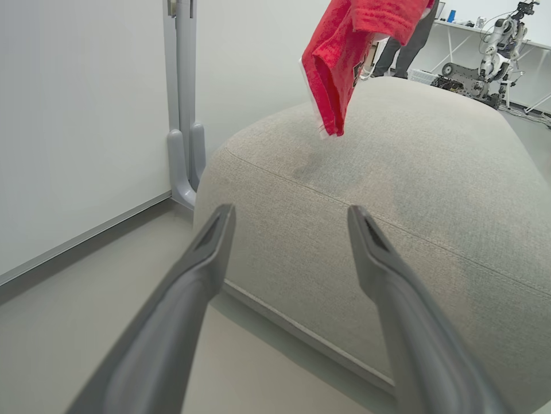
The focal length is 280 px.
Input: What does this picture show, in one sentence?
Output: It shows a robot gripper's view of a big grey padded piece of furniture with a red fabric item hanging over it in a bright room.
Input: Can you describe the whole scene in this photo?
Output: Two grey gripper fingers point toward a large, rounded, light grey upholstered piece of furniture on a pale floor, with a red cloth item hanging above it. On the left are a plain white panel and a grey upright support. In the background, someone's dark-clad legs and some robotic equipment near a white table can be seen.
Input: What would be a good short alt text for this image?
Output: Red cloth hanging above a grey upholstered seat, seen between two gripper fingers.
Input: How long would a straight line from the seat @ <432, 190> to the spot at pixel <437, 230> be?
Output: ~6.1 centimeters
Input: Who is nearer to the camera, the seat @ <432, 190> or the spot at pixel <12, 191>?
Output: The seat @ <432, 190>
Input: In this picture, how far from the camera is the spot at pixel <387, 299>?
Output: ~7.6 centimeters
